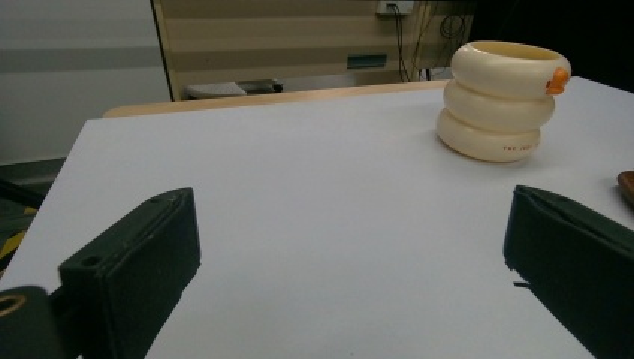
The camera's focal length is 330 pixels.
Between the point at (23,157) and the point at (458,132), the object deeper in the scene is the point at (23,157).
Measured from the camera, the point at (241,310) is 0.177 m away.
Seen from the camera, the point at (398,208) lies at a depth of 0.258 m.
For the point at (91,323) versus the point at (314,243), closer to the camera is the point at (91,323).
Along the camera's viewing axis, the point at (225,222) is 0.236 m out.
